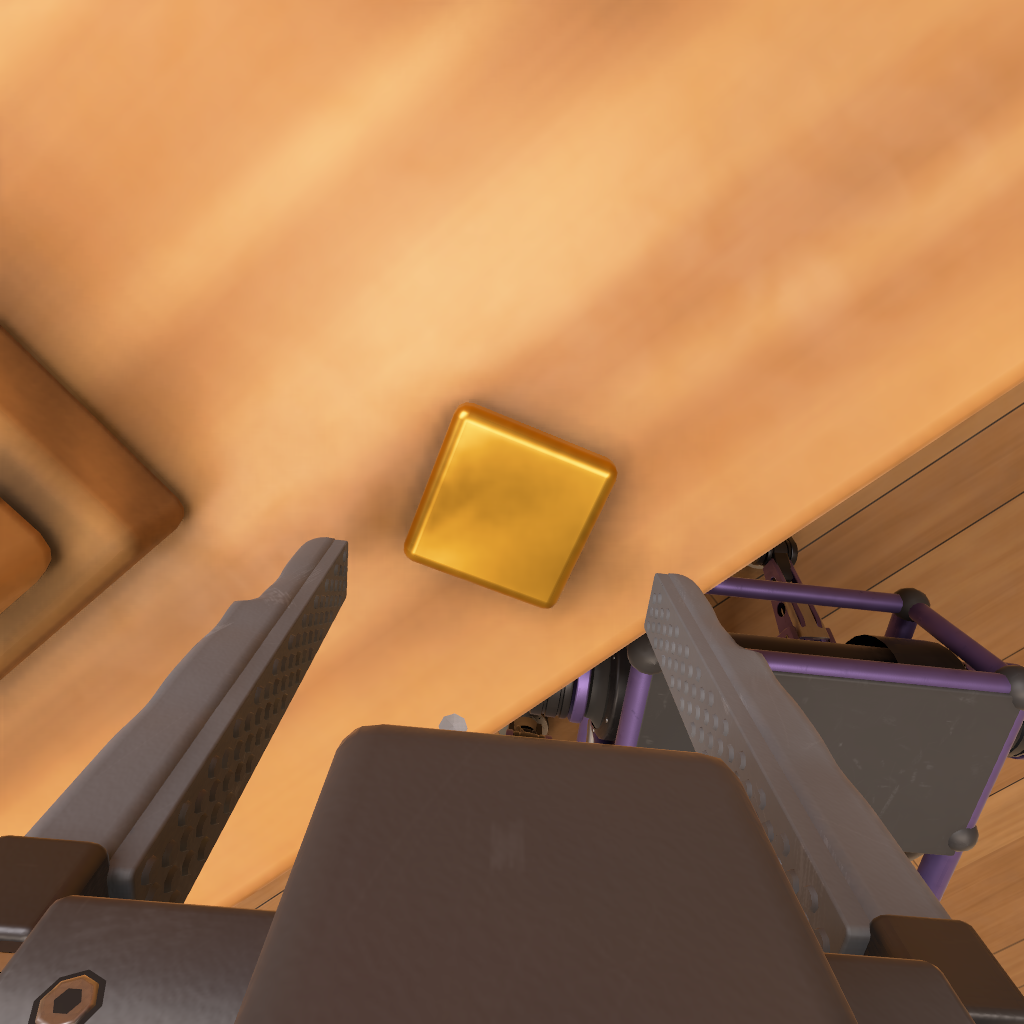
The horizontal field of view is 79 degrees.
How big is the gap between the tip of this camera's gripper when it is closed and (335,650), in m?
0.066

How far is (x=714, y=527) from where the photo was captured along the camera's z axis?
186mm

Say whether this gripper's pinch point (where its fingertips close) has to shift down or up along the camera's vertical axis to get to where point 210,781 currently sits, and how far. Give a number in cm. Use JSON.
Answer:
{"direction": "down", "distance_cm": 1.8}

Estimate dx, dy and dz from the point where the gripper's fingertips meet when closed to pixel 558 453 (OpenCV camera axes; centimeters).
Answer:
(1.6, -3.5, -0.2)

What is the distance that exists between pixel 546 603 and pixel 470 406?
0.198 feet

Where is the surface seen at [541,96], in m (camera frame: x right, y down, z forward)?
(0.007, -0.099, 0.149)

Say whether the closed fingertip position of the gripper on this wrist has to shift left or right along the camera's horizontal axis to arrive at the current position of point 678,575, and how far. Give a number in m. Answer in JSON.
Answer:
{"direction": "right", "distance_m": 0.047}

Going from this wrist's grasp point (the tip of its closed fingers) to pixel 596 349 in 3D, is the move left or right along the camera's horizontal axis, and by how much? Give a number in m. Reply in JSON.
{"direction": "right", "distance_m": 0.026}

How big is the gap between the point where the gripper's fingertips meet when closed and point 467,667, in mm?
47

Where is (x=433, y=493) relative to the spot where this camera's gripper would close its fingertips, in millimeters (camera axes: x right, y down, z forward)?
(-18, -25, 2)

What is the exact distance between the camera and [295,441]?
17.6 cm

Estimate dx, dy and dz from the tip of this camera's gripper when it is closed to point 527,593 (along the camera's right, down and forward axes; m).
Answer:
(0.008, 0.004, 0.012)

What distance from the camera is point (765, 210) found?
6.21 inches

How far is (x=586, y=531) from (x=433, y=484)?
44 mm

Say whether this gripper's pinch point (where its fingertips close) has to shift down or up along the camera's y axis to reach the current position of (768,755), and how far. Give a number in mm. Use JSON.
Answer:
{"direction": "down", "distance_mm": 20}

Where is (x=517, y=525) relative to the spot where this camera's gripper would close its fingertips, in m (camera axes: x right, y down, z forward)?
(0.005, -0.016, 0.005)

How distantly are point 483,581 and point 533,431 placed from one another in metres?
0.045

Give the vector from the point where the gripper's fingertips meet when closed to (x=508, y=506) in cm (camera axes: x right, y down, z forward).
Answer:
(0.2, -2.1, 0.3)

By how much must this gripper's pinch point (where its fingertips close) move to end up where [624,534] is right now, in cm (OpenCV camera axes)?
(3.7, -1.3, 1.9)

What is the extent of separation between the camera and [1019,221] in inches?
6.26
